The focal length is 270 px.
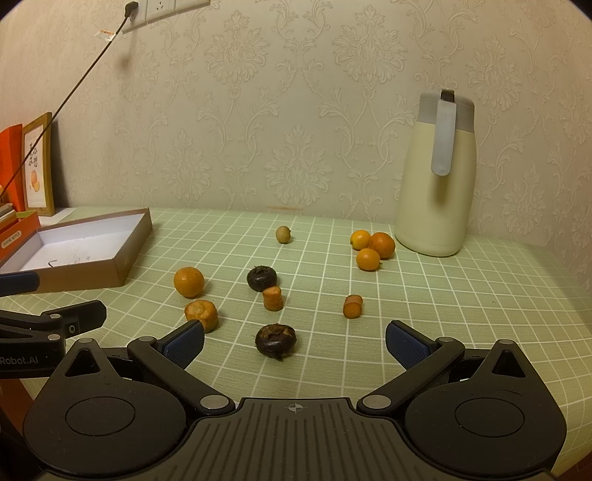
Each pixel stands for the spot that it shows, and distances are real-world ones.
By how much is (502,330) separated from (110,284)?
0.55m

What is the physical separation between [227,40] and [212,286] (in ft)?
1.60

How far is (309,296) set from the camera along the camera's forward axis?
0.35 meters

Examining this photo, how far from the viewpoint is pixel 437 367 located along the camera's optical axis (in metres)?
0.07

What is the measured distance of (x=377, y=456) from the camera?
0.132 feet

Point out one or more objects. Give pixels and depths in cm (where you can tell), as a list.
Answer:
- cream thermos jug (437, 174): 33.0 cm
- small tan fruit (283, 234): 45.6 cm
- cut orange chunk (202, 315)

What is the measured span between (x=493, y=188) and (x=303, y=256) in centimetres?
44.0

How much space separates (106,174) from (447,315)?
2.792ft

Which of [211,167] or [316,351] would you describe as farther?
[211,167]

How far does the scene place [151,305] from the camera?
12.52 inches

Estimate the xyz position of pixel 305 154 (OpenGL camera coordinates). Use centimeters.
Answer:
(2.1, 20.0, -53.2)

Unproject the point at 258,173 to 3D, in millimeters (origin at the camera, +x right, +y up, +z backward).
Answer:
(-76, 172, -568)

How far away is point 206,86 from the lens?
489 mm

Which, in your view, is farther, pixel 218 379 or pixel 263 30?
pixel 263 30

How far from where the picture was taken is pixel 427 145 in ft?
1.18

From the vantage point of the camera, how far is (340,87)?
45.1 cm

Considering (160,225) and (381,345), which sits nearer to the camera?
(381,345)

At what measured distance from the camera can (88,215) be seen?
1.930ft
